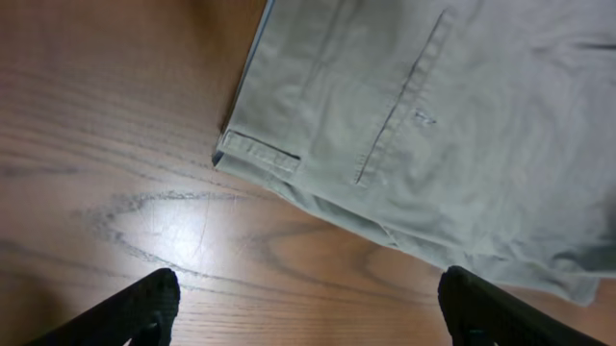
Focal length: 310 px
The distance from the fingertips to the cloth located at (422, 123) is 7 in.
